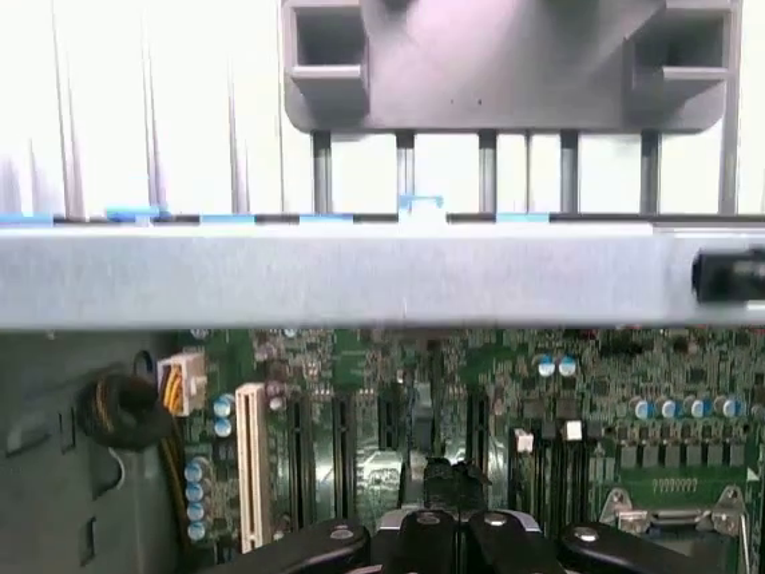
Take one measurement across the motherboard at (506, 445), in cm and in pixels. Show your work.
Real size: about 27.5 cm
Edge pixels: (183, 434), (764, 455)
Apparent size = sqrt((764 - 183)^2 + (455 - 434)^2) = 581 px
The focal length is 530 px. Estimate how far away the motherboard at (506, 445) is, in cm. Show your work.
Distance from the camera = focal length * real size / apparent size = 530 * 27.5 / 581 = 25.1 cm
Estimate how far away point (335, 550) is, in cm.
9.6
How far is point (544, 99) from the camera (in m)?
0.250
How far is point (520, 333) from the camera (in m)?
0.241
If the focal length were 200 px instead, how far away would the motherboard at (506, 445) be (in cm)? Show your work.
Distance from the camera = focal length * real size / apparent size = 200 * 27.5 / 581 = 9.5 cm
